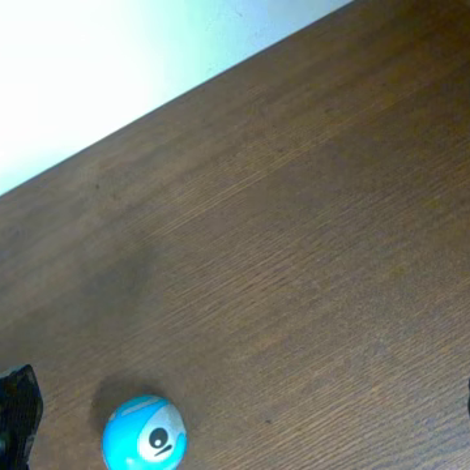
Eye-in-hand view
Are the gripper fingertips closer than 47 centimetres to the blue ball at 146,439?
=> Yes.
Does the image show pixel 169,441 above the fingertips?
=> No.
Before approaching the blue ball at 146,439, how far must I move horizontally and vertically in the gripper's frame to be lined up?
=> 6.5 centimetres to the left, then 17.0 centimetres down.
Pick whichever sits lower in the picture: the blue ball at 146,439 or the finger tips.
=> The blue ball at 146,439.
